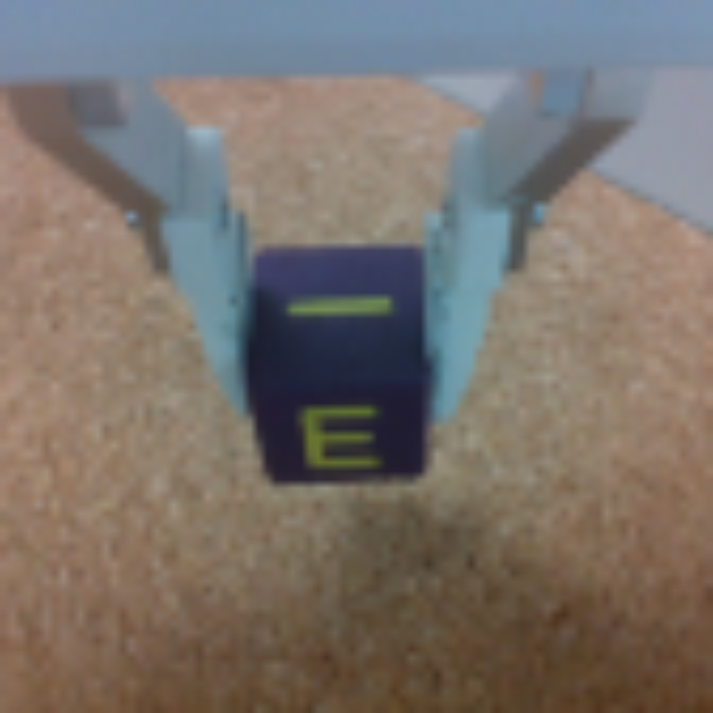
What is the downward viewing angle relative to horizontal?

around 55°

